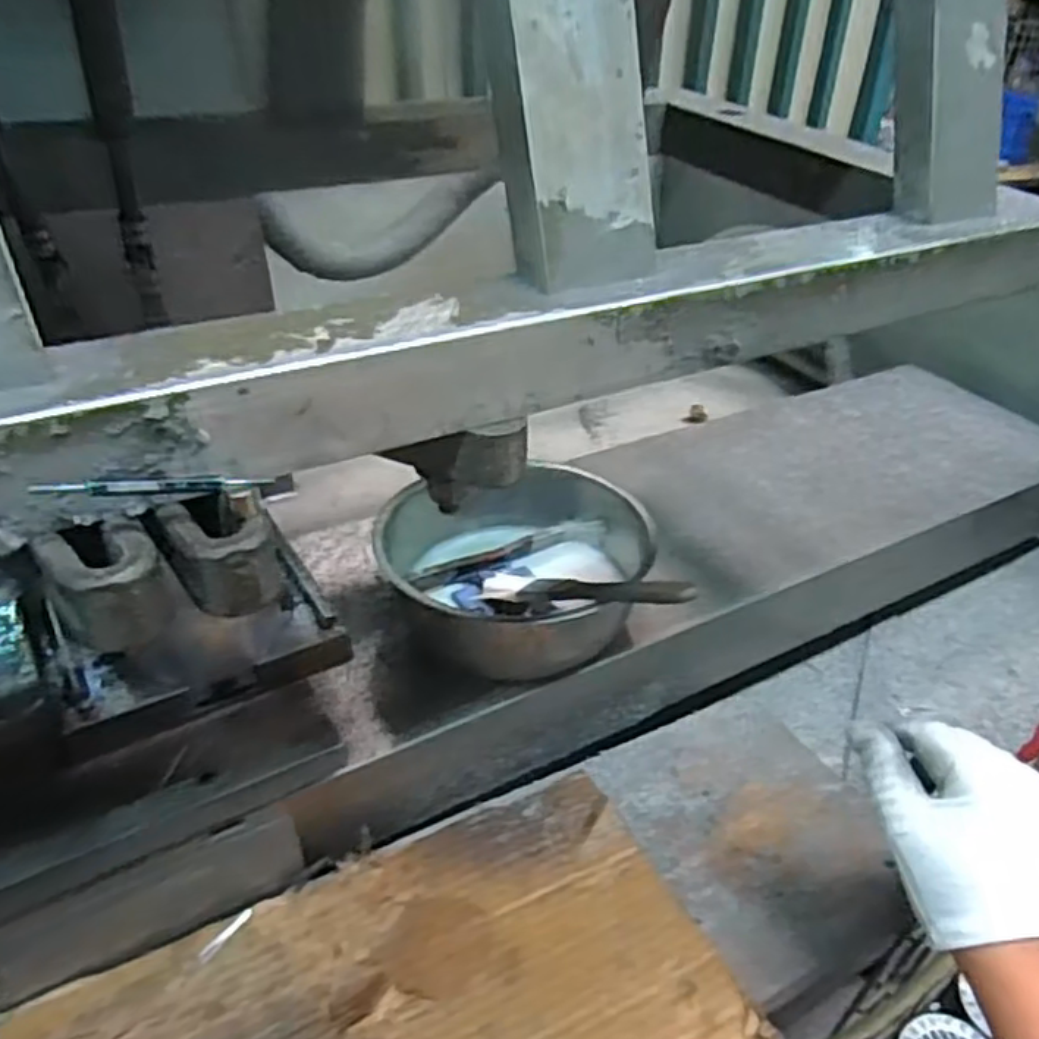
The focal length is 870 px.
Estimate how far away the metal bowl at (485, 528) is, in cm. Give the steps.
Opposite edges: (372, 554), (657, 554)
True size parallel to the image plane ≈ 20.4 cm
Size in pixels = 657 - 372 = 285 px
Distance from the camera = focal length · true size / size in pixels = 870 · 20.4 / 285 = 62.3 cm
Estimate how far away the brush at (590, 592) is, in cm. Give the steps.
Opposite edges: (482, 600), (695, 585)
True size parallel to the image plane ≈ 13.7 cm
Size in pixels = √((695 - 482)² + (600 - 585)²) = 214 px
Distance from the camera = focal length · true size / size in pixels = 870 · 13.7 / 214 = 55.7 cm
